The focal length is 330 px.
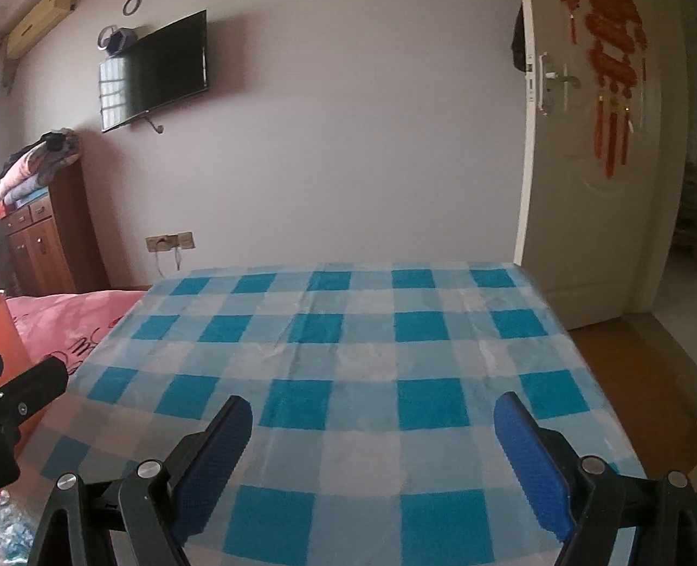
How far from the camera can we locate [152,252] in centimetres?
169.4

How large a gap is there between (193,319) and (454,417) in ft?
1.094

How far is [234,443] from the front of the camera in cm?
9.5

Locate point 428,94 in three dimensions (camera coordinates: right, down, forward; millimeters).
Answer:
(304, -771, 1172)

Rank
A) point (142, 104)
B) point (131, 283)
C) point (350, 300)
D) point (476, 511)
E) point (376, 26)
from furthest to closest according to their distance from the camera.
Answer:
point (131, 283)
point (142, 104)
point (376, 26)
point (350, 300)
point (476, 511)

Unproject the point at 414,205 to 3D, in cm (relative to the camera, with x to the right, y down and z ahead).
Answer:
(28.2, -34.0, 140.0)

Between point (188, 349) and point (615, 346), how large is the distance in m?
1.582

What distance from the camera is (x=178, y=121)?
4.397 ft

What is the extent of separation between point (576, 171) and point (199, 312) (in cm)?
115.9

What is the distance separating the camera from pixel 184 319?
0.403m

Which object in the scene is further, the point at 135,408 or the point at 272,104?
the point at 272,104

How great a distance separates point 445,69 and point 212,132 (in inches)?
41.47

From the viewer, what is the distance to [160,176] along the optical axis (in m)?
1.481

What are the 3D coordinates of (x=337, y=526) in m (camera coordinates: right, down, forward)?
(-0.010, 0.151, 0.168)

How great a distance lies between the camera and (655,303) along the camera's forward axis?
1291 millimetres

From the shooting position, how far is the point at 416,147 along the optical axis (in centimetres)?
128.4

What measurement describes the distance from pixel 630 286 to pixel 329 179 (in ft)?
4.946

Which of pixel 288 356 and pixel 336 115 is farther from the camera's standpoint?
pixel 336 115

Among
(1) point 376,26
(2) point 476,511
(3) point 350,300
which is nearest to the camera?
(2) point 476,511

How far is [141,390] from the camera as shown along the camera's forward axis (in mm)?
287

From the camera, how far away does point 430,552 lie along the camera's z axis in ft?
0.476

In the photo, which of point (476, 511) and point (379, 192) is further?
point (379, 192)

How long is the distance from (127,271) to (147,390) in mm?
1935
